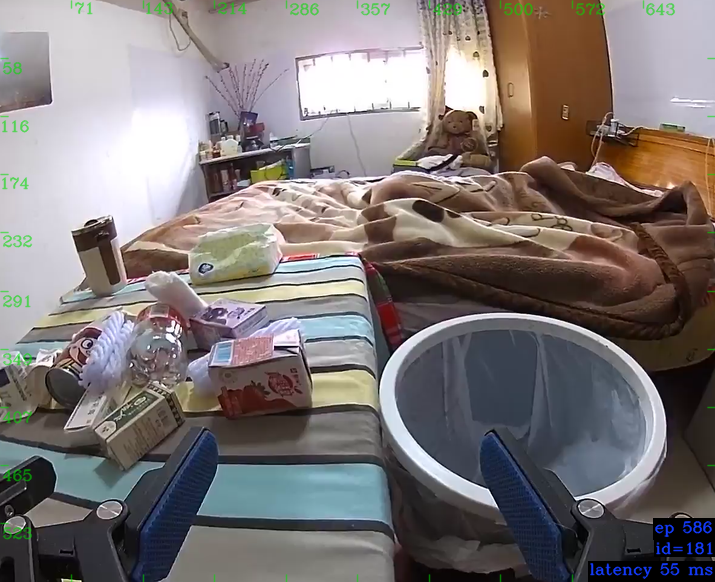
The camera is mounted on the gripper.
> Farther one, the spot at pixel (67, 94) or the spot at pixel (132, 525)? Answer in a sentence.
The spot at pixel (67, 94) is deeper.
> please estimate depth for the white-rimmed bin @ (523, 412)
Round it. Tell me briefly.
Depth: 38 cm.
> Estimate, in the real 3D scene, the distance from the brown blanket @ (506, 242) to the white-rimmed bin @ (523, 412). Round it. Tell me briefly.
roughly 47 cm
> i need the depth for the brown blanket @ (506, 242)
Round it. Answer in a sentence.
It's roughly 76 cm from the lens.
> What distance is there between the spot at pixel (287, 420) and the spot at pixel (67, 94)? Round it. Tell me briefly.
Approximately 186 cm.
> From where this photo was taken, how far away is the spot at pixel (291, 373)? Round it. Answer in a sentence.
I'd say 26 cm.
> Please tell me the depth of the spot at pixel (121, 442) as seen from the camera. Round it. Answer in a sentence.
It's about 21 cm away.
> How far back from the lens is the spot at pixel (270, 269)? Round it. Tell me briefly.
Looks like 54 cm.
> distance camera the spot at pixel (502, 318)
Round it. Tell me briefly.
Depth: 36 cm.
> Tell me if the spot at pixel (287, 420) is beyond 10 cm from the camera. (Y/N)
Y
